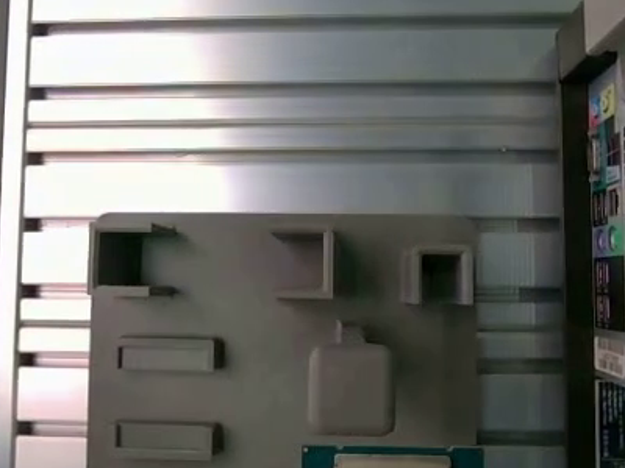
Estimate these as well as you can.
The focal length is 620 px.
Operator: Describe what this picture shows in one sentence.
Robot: A grey fixture plate with several raised box-like holders and a rounded square block sits on a slotted metal surface, with part of a green circuit board at the bottom edge and computer ports on the right.
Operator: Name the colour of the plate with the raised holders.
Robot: Dark grey
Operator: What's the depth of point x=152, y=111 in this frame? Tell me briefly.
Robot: Somewhere near 0.367 m.
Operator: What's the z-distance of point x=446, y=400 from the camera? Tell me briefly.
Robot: The depth is 0.337 m.
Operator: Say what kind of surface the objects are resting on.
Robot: They are on a silvery metal surface with parallel grooves.
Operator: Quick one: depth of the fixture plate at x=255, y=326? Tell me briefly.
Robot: The depth is 0.346 m.
